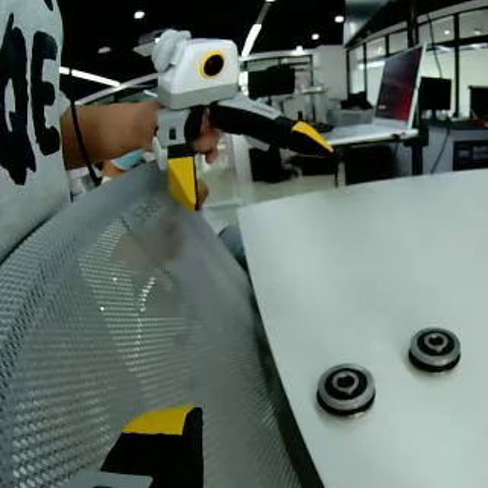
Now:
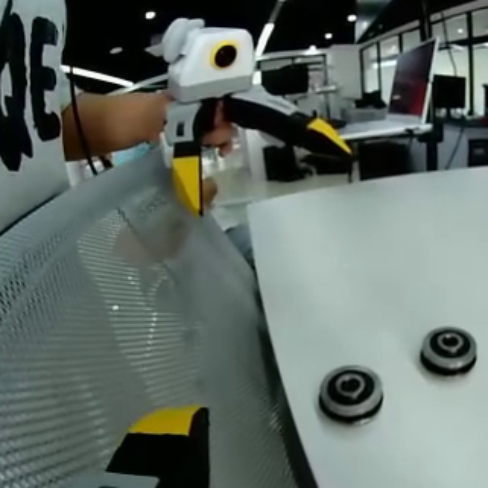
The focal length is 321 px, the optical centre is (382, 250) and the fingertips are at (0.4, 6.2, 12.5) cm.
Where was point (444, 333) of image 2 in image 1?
[430, 333]
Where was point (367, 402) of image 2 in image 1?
[360, 397]
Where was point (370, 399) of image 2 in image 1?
[363, 395]
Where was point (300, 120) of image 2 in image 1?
[285, 124]
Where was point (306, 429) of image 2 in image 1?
[305, 423]
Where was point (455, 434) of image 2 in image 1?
[442, 426]
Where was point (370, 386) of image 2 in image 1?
[363, 383]
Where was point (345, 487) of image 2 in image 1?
[344, 476]
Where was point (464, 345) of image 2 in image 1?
[449, 344]
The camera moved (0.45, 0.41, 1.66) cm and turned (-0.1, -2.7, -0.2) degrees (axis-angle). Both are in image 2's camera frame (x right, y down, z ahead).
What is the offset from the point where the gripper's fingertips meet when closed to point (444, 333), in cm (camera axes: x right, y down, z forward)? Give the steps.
In image 1: (430, 333)
Lens distortion: small
With the camera's turn undone = (430, 333) rotated by (0.1, 2.7, 0.2) degrees = (445, 333)
Disparity in x = 445 − 444 = 1 px, too small to triangulate
Depth by eye ≈ 23.9 cm
Right of the camera ≈ 4.8 cm
Down from the camera ≈ 6.5 cm
Offset = (right, down, depth) − fingertips = (4.8, 6.5, 23.9) − (0.4, 6.2, 12.5) = (4.4, 0.3, 11.4) cm
Would closing now pinch that exact spot? no
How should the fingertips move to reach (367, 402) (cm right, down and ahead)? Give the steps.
In image 1: (360, 397)
Lens distortion: too large to triangulate
Depth by eye ≈ 18.9 cm
Right of the camera ≈ -1.0 cm
Down from the camera ≈ 9.7 cm
Offset = (right, down, depth) − fingertips = (-1.0, 9.7, 18.9) − (0.4, 6.2, 12.5) = (-1.4, 3.5, 6.4) cm
Would closing now pinch that exact spot? no
